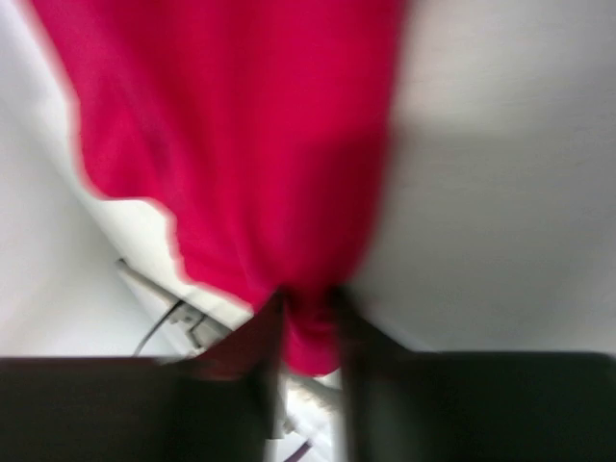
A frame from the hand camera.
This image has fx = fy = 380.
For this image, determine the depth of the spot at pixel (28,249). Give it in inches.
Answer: 22
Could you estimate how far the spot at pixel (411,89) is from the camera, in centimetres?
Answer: 8
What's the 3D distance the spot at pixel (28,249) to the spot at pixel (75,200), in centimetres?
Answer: 10
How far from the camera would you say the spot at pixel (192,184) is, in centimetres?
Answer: 16
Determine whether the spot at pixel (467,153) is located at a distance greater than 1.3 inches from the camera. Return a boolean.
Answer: true
